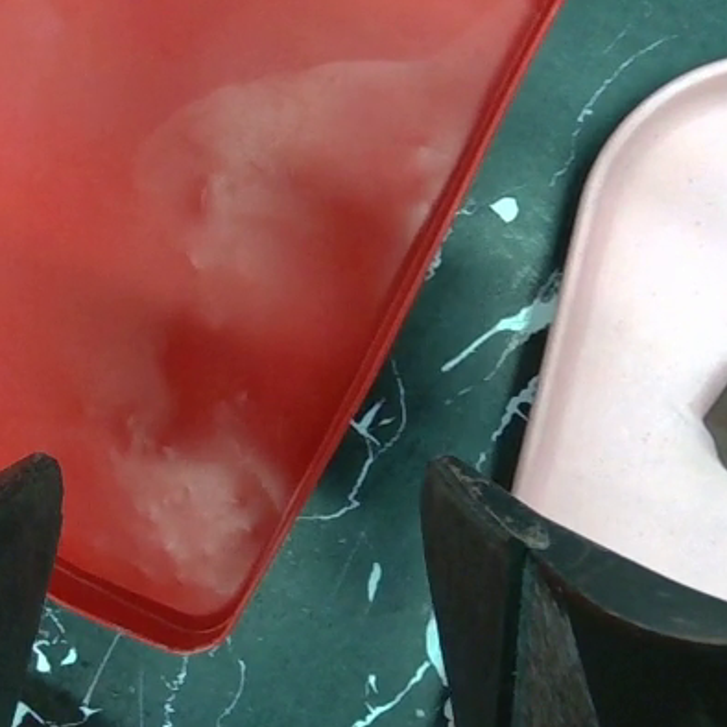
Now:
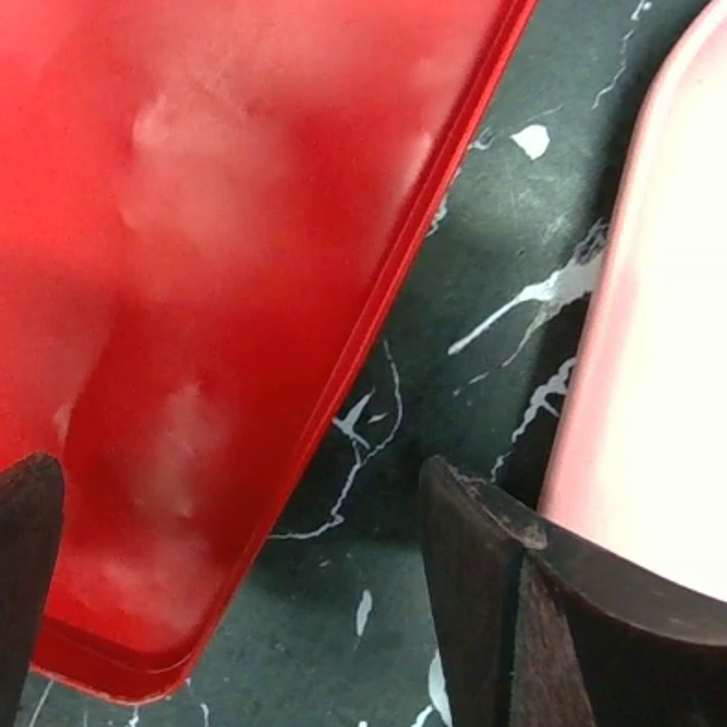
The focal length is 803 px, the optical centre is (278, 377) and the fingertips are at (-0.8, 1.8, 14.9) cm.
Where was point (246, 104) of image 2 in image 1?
[289, 178]
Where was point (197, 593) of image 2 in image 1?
[237, 565]
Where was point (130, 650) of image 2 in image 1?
[181, 613]
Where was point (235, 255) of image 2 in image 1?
[278, 291]
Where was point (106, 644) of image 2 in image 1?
[161, 608]
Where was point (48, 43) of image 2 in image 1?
[139, 129]
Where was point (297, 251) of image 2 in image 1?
[326, 290]
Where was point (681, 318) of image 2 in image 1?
[619, 344]
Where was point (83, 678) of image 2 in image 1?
[143, 634]
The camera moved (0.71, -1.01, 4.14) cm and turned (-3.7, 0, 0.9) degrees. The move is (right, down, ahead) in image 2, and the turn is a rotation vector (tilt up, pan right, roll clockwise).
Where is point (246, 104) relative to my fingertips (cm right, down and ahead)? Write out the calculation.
In image 1: (289, 178)
Lens distortion: small
Corrected for the turn = (289, 178) rotated by (3.7, 0, -0.9) degrees = (286, 122)
Parallax in x = 286 - 246 = 40 px
Pixels from centre = 286 - 278 = 8 px
Depth = (focal length * move right - pixels from centre * move ahead) / parallax = (803 * 0.71 - 8 * 4.14) / 40 = (570.13 - 33.12) / 40 = 537.01 / 40 = 13.4 cm
Right of the camera = (x - centre x) * depth / focal length = (246 - 278) * 13.4 / 803 = -0.5 cm
Down from the camera = (y - centre y) * depth / focal length = (104 - 377) * 13.4 / 803 = -4.6 cm
From the fingertips = (right, down, depth) - fingertips = (-0.5, -4.6, 13.4) - (-0.8, 1.8, 14.9) = (0.3, -6.4, -1.5) cm
Between the fingers? no
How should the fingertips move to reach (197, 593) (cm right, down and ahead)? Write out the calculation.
In image 1: (237, 565)
Lens distortion: small
Corrected for the turn = (237, 565) rotated by (3.7, 0, -0.9) degrees = (240, 512)
Parallax in y = 512 - 593 = -81 px
Pixels from centre = 512 - 377 = 135 px
Depth = (focal length * move down - pixels from centre * move ahead) / parallax = (803 * (-1.01) - 135 * 4.14) / (-81) = (-811.03 - 558.9) / (-81) = -1369.93 / (-81) = 16.9 cm
Right of the camera = (x - centre x) * depth / focal length = (197 - 278) * 16.9 / 803 = -1.7 cm
Down from the camera = (y - centre y) * depth / focal length = (593 - 377) * 16.9 / 803 = 4.5 cm
From the fingertips = (right, down, depth) - fingertips = (-1.7, 4.5, 16.9) - (-0.8, 1.8, 14.9) = (-0.9, 2.7, 2.0) cm
Between the fingers? no
